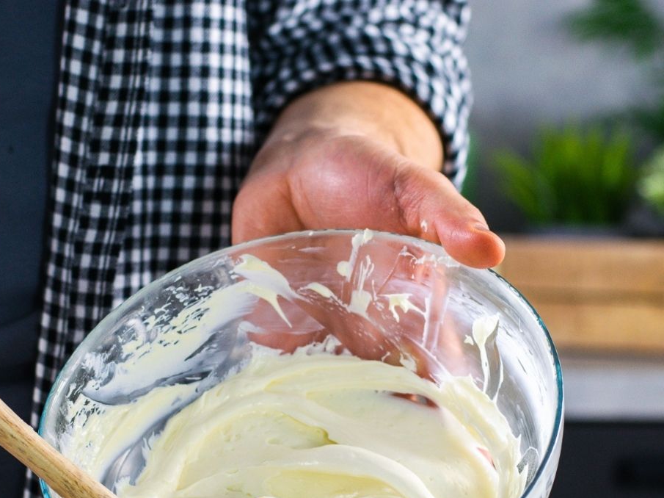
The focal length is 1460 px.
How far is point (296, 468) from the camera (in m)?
0.624
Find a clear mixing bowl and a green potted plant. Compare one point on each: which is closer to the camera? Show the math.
Clear mixing bowl: at (226, 342), depth ≈ 68.5 cm
Green potted plant: at (572, 178), depth ≈ 141.4 cm
Compare the depths: 68.5 < 141.4
Closer to the camera: clear mixing bowl
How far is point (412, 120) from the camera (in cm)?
77.5
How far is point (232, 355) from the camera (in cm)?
68.7
